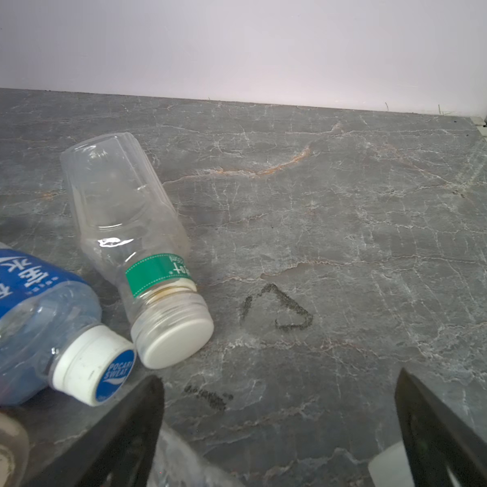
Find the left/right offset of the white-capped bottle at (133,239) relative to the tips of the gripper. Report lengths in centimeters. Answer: Around 8.6 cm to the left.
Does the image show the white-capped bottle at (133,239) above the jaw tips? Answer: Yes.
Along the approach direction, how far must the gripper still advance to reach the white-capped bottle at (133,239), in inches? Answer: Approx. 3.3 in.
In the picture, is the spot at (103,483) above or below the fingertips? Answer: In the picture, the spot at (103,483) is below the fingertips.
